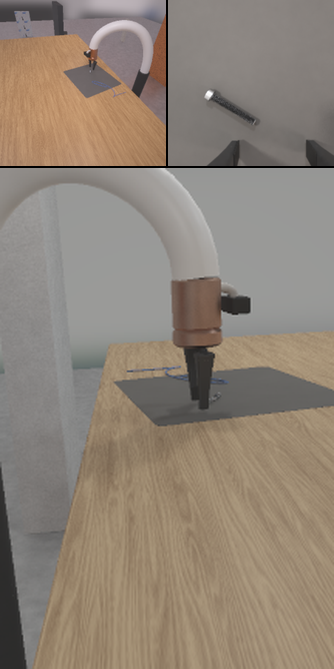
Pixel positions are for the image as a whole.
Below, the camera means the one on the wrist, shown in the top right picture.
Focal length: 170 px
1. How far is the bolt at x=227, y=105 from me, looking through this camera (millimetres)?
around 132 millimetres
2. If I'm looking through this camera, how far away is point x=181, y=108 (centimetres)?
around 14 centimetres
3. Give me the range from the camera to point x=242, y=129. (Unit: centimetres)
around 14 centimetres
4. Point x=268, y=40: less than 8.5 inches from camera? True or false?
true
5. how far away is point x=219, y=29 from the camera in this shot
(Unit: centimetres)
around 13 centimetres
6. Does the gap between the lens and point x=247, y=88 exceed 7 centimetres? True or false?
true
